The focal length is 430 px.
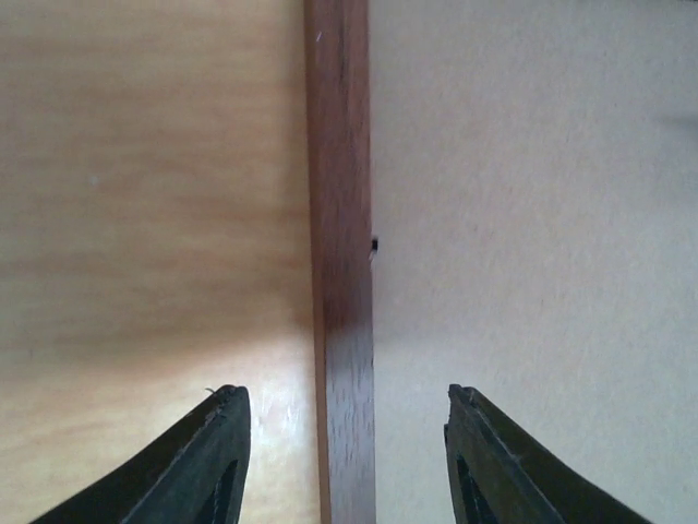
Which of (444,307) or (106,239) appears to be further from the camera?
(444,307)

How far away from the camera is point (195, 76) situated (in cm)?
11.8

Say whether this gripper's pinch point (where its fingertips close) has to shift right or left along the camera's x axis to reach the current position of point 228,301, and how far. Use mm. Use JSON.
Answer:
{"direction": "left", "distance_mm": 36}

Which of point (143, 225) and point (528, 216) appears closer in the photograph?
point (143, 225)

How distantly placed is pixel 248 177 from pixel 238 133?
0.041 ft

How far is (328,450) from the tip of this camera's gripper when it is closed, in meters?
0.046

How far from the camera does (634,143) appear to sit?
15.6 centimetres

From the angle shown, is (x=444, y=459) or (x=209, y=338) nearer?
(x=209, y=338)

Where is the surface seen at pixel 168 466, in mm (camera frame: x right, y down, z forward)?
(-25, 30, 60)

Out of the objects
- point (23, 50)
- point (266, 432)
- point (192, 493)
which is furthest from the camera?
point (266, 432)

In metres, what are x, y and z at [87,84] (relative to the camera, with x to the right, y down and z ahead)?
(-0.068, -0.046, 0.111)

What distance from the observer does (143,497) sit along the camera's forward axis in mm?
54

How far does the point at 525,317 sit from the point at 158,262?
0.405 feet

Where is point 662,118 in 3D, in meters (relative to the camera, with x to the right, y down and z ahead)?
(0.119, -0.053, 0.159)

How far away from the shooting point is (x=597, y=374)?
0.166 m

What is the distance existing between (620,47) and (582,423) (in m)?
0.141

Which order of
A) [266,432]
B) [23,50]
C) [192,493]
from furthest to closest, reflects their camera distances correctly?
[266,432] → [23,50] → [192,493]

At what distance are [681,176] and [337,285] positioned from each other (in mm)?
143

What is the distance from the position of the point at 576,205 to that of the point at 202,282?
0.429 feet

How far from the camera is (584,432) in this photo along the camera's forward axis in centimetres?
16.8

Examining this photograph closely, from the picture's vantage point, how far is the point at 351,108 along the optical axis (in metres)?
0.124

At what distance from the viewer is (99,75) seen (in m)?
0.112

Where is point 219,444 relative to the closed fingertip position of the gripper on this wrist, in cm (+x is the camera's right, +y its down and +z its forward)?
(-2.3, 0.0, -1.8)

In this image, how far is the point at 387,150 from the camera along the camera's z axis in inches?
5.19

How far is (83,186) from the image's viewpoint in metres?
0.114

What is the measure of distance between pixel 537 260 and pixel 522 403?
0.175 ft

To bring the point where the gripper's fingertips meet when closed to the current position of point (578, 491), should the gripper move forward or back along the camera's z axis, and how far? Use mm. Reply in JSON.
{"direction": "back", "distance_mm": 40}
